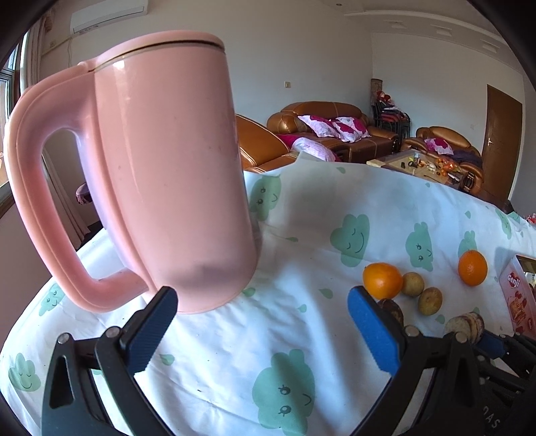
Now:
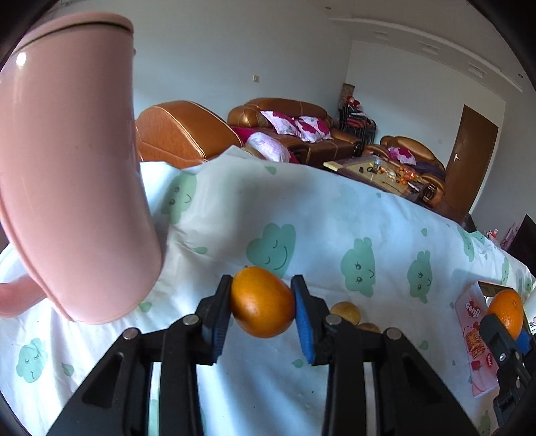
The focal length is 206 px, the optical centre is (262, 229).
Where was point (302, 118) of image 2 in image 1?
[338, 119]
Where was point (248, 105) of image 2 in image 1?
[285, 111]
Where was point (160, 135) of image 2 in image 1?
hidden
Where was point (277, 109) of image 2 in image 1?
[313, 113]
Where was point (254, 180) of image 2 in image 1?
[329, 179]
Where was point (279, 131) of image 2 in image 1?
[319, 135]
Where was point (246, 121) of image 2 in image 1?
[286, 128]
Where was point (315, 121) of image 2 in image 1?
[351, 120]
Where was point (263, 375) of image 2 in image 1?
[361, 335]
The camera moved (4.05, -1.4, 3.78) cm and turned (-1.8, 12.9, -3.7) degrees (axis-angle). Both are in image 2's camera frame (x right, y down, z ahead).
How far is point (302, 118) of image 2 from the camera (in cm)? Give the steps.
In image 1: (338, 119)
Lens distortion: too large to triangulate
Estimated depth ≈ 254.7 cm
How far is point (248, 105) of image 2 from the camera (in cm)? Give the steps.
In image 1: (285, 111)
Lens distortion: too large to triangulate
Estimated depth ≈ 221.2 cm
